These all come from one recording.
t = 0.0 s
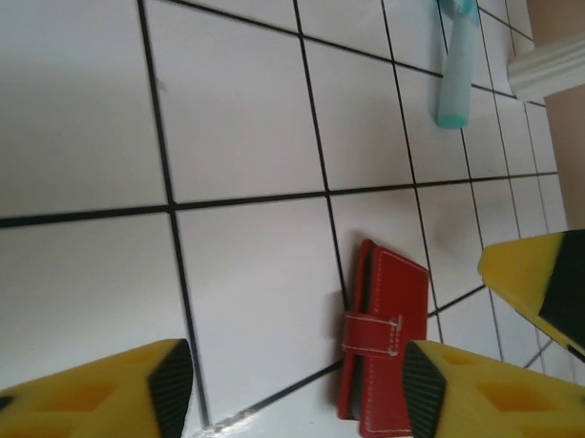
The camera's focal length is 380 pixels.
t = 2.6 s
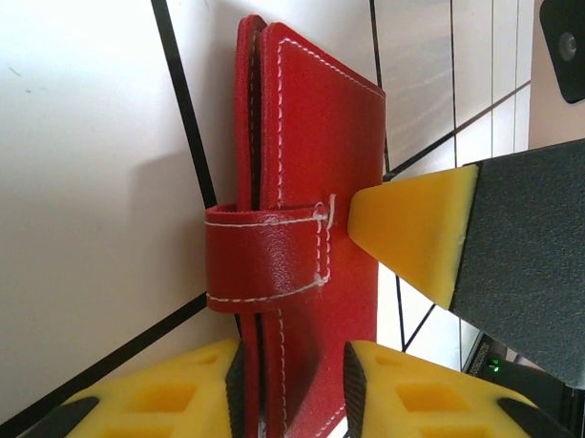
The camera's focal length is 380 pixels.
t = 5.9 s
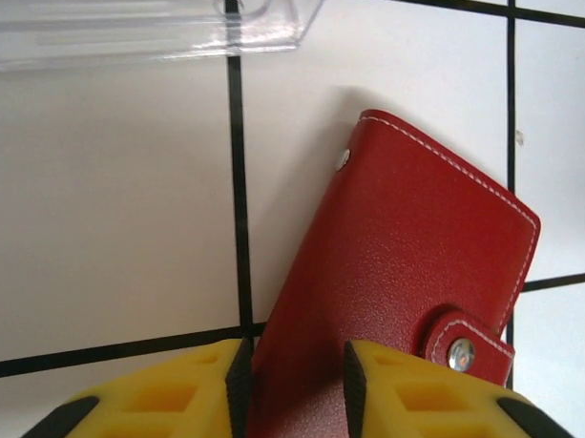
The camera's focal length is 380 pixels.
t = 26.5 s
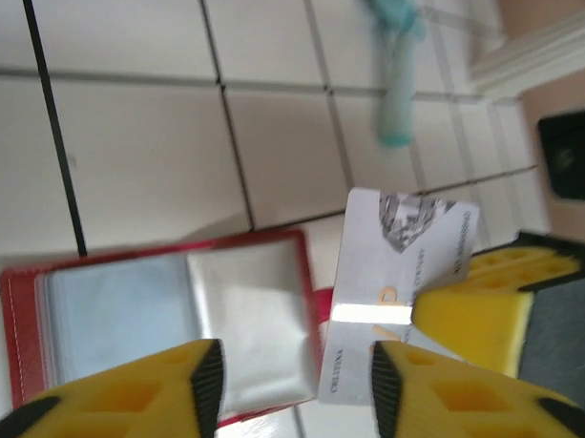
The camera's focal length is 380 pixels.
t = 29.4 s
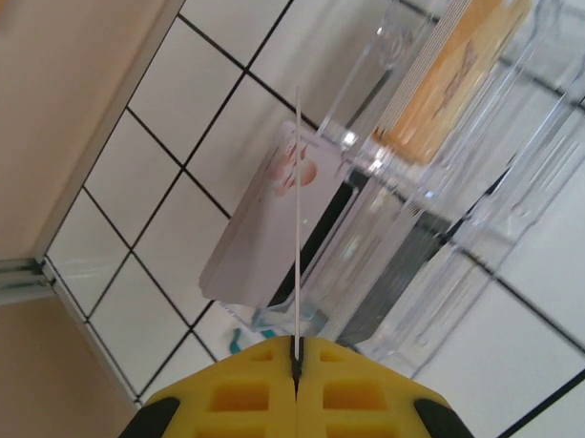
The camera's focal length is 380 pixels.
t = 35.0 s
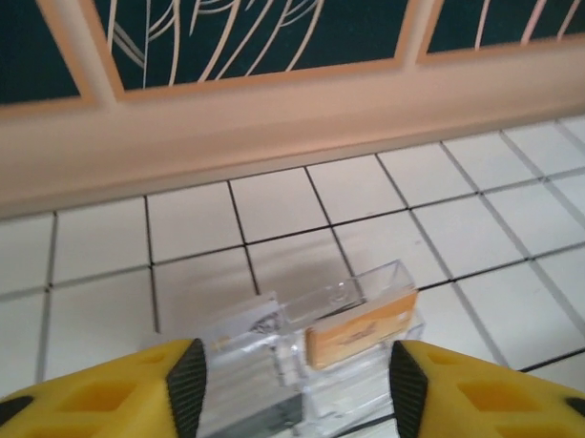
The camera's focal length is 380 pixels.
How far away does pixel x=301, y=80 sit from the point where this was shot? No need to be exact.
44cm
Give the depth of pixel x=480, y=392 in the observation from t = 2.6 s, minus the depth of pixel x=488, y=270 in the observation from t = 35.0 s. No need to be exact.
-34cm
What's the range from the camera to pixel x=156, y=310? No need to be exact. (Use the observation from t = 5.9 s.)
10cm
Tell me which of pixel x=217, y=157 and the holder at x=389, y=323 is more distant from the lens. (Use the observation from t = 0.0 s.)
The holder at x=389, y=323
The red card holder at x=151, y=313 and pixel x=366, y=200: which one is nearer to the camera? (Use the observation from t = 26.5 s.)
Pixel x=366, y=200
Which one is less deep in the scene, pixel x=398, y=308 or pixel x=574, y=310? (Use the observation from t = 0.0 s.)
Pixel x=574, y=310
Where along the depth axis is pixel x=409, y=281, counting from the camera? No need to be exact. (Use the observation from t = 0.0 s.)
24cm
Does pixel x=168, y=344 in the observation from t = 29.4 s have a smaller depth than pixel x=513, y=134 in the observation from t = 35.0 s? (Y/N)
Y
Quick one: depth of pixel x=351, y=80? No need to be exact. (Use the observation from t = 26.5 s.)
33cm
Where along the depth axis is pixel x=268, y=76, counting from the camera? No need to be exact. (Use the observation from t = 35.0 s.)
42cm
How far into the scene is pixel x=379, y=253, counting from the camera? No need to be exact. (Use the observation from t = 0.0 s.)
23cm
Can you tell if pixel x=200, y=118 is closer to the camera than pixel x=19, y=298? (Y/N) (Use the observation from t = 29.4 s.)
Y
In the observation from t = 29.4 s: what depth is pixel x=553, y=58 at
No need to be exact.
21cm
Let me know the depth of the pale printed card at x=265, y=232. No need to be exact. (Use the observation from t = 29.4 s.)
18cm
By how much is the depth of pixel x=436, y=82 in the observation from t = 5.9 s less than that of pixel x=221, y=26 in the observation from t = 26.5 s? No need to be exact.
13cm
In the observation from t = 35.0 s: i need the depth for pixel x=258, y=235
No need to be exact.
42cm
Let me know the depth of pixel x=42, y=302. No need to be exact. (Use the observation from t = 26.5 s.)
17cm
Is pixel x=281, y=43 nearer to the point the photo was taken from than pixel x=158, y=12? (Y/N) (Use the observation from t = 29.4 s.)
Y
